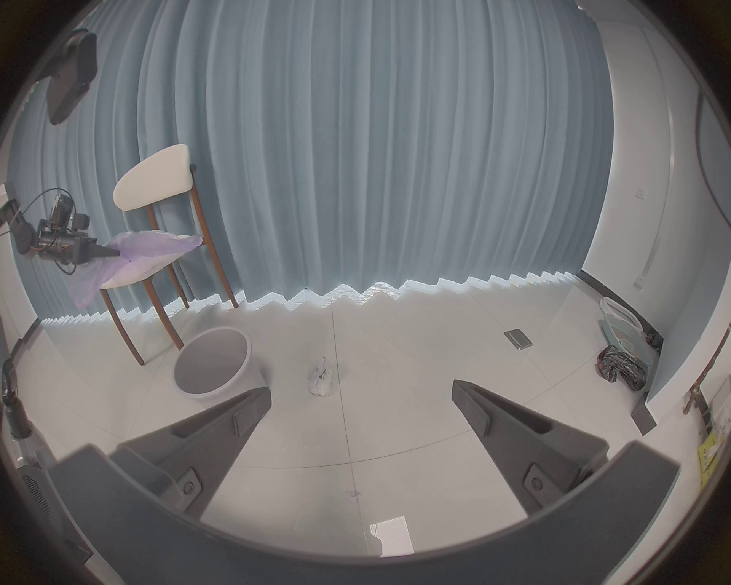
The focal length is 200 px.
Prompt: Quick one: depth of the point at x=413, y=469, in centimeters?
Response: 40.1 centimeters.

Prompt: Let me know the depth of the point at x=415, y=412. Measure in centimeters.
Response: 54.0 centimeters.

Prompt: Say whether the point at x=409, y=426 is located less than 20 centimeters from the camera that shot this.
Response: No.

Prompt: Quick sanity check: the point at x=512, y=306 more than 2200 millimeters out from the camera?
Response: No.

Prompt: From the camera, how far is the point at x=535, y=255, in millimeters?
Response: 1090 millimeters.

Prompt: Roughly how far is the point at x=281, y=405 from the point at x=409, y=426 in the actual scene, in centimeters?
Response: 39.7 centimeters.

